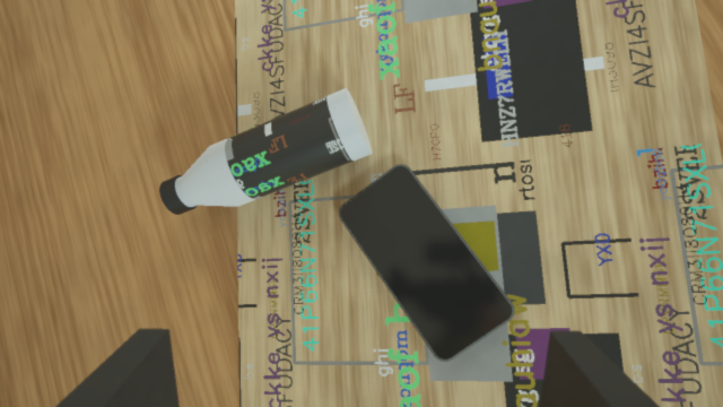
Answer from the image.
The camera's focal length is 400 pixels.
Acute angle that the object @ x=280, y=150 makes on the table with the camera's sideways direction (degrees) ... 19
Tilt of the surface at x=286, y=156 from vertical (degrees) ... 61
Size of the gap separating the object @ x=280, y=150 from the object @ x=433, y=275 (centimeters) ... 2
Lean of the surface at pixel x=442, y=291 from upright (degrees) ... 90
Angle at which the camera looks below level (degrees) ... 76
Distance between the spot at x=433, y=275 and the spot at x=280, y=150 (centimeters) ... 14
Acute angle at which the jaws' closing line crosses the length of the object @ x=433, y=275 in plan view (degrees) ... 54
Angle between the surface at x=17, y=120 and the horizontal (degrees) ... 0
